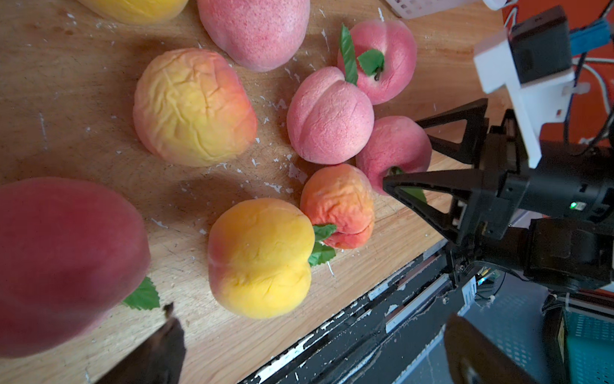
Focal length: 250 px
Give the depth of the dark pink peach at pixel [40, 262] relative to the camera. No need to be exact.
0.10 meters
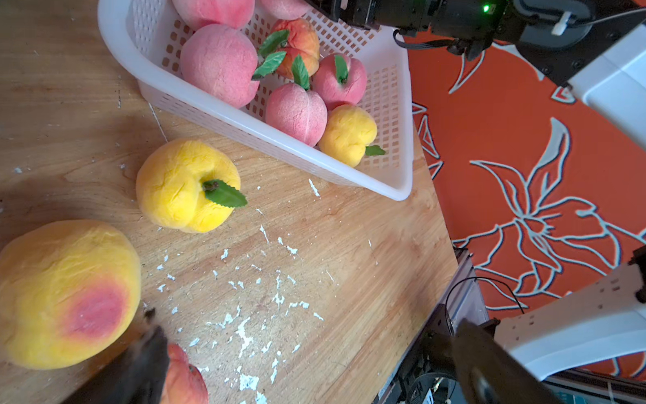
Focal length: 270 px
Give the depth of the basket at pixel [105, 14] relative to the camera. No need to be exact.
0.14 meters
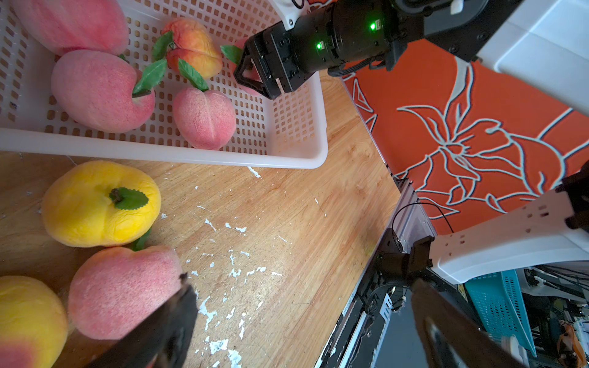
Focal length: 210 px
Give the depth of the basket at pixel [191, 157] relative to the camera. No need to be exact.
0.19 meters
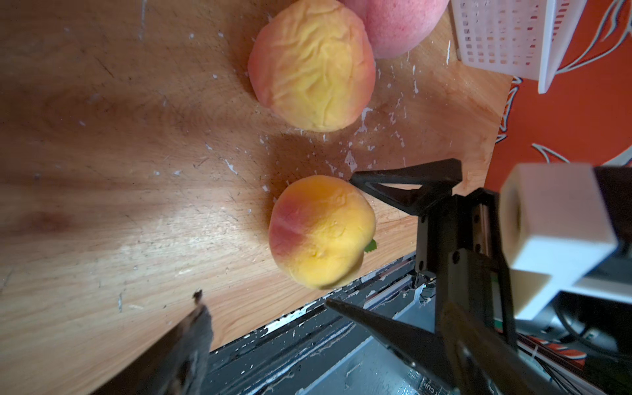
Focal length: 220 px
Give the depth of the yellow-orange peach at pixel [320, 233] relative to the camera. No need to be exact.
0.14 meters
